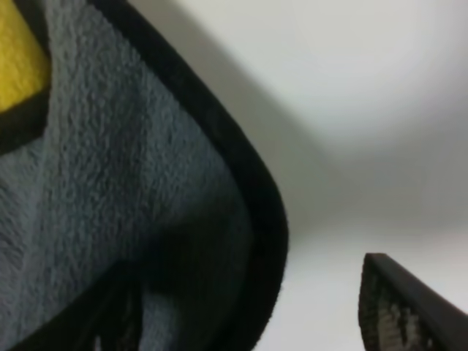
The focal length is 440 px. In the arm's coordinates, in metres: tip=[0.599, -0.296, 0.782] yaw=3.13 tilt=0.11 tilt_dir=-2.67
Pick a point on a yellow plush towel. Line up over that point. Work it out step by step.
Yellow plush towel: at (25, 65)
Going straight down, the gripper lands at: (233, 221)
Error right in the image ≈ -0.056 m
Error up in the image ≈ 0.058 m
Image right, in the arm's axes = (cos(yaw), sin(yaw)) = (cos(3.13), sin(3.13)) = (-1.000, 0.012)
Image up, in the arm's axes = (-sin(yaw), cos(yaw)) = (-0.012, -1.000)
Move = error right · image right + error up · image up = -0.056 · (-1.000, 0.012) + 0.058 · (-0.012, -1.000) = (0.055, -0.059) m
New position = tip + move = (0.599, -0.296) + (0.055, -0.059) = (0.654, -0.355) m
Distance to move = √(0.055² + (-0.059)²) = 0.081 m
Lined up already (within 0.02 m)? 0.081 ≥ 0.02, so no
